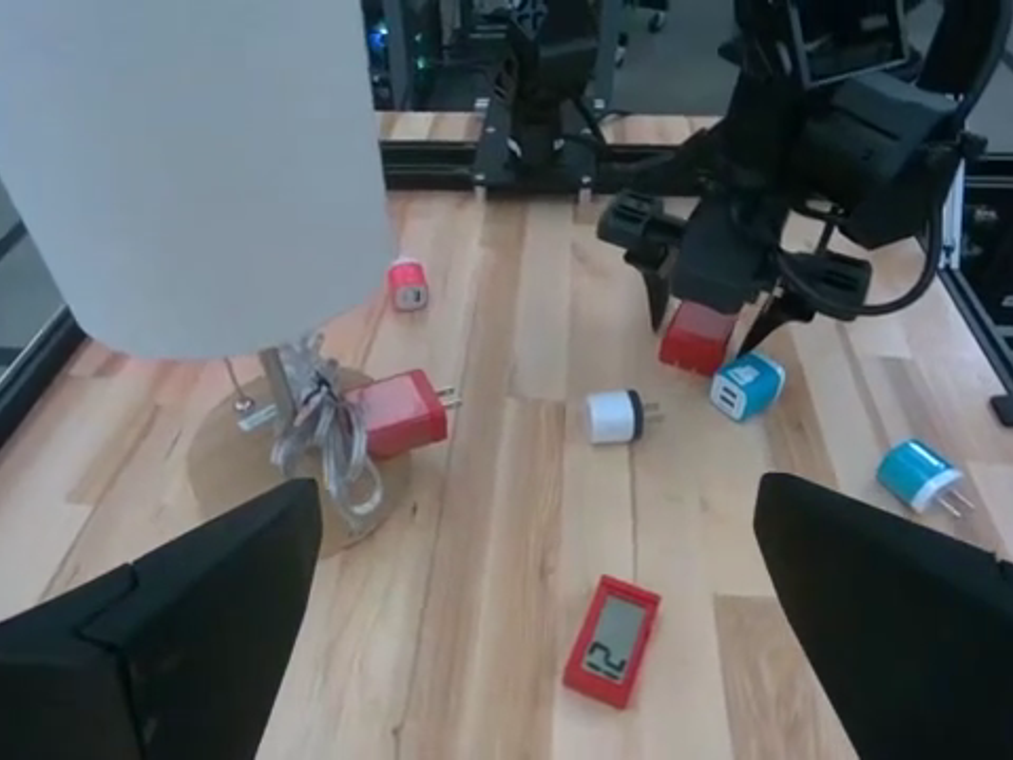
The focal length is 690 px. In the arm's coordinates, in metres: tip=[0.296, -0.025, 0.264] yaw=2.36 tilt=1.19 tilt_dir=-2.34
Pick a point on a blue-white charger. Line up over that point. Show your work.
Blue-white charger: at (746, 385)
Going straight down, the gripper lands: below the picture
Offset right in the picture ≈ 0.159 m
Offset up in the picture ≈ 0.282 m
Picture right, in the arm's axes = (cos(yaw), sin(yaw)) = (cos(2.36), sin(2.36)) = (-0.710, 0.704)
Picture up, in the arm's axes = (-sin(yaw), cos(yaw)) = (-0.704, -0.710)
Move = offset right × picture right + offset up × picture up = 0.159 × (-0.710, 0.704) + 0.282 × (-0.704, -0.710) = (-0.311, -0.088) m
Target = tip + move = (0.296, -0.025) + (-0.311, -0.088) = (-0.015, -0.113) m
Distance to move = √((-0.311)² + (-0.088)²) = 0.323 m
Lined up before moving (within 0.02 m)? 0.323 ≥ 0.02, so no
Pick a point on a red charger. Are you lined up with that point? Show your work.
Red charger: at (693, 334)
Going straight down, the gripper lands: below the picture
Offset right in the picture ≈ 0.136 m
Offset up in the picture ≈ 0.341 m
Picture right, in the arm's axes = (cos(yaw), sin(yaw)) = (cos(2.36), sin(2.36)) = (-0.710, 0.704)
Picture up, in the arm's axes = (-sin(yaw), cos(yaw)) = (-0.704, -0.710)
Move = offset right × picture right + offset up × picture up = 0.136 × (-0.710, 0.704) + 0.341 × (-0.704, -0.710) = (-0.337, -0.146) m
Target = tip + move = (0.296, -0.025) + (-0.337, -0.146) = (-0.041, -0.171) m
Distance to move = √((-0.337)² + (-0.146)²) = 0.367 m
Lined up (within 0.02 m)? 0.367 ≥ 0.02, so no
